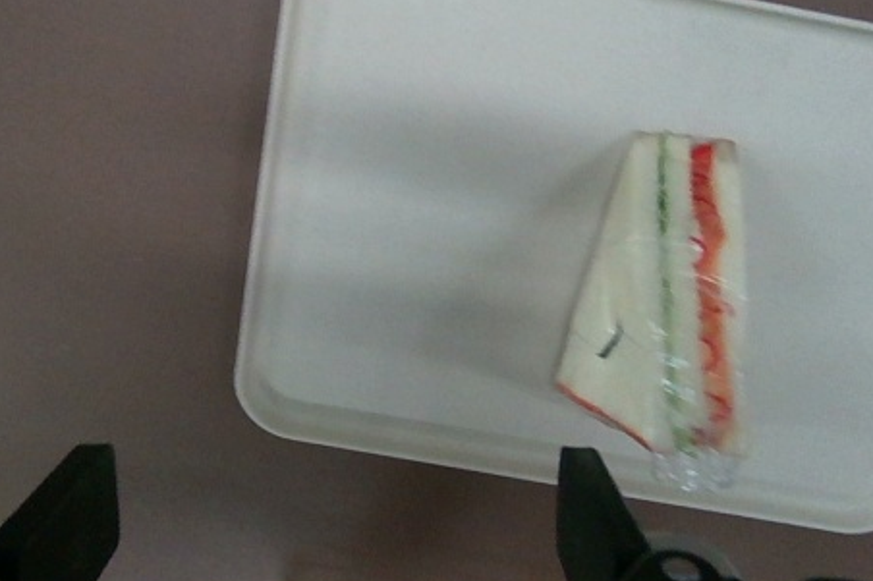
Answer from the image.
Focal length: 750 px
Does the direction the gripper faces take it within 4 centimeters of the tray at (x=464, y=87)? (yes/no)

No.

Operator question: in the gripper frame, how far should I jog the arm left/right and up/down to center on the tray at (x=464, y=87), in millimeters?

right: 44; up: 79

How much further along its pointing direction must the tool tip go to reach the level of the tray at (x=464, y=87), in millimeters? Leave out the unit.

209

